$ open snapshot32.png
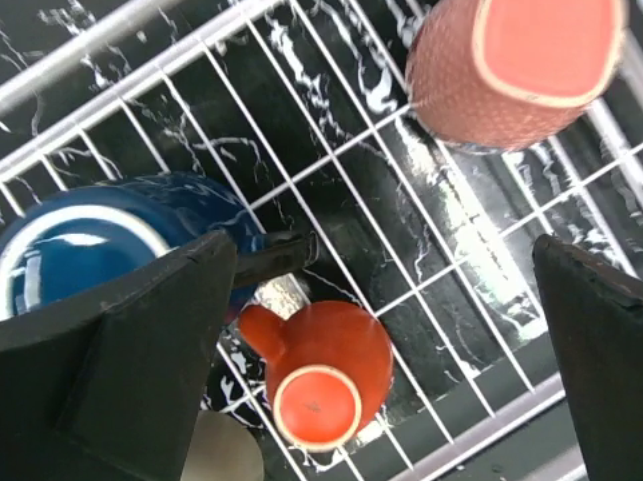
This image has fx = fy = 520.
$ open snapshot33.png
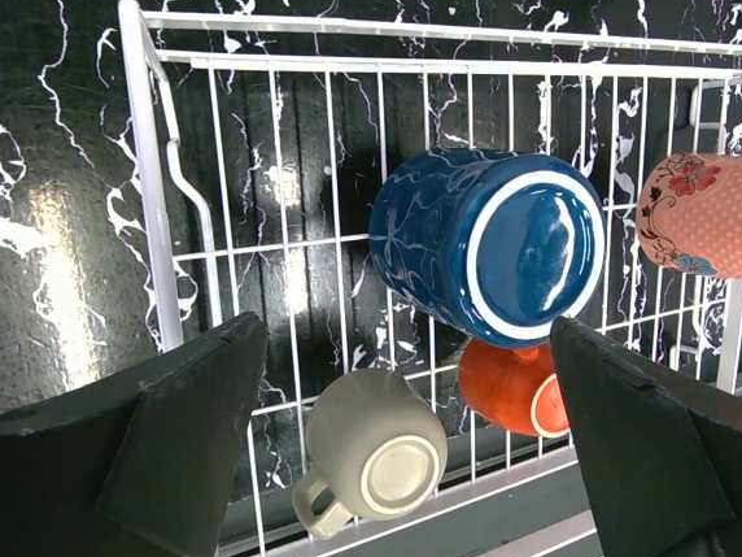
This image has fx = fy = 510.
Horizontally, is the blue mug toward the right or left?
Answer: right
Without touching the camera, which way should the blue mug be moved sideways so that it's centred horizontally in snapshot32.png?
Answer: right
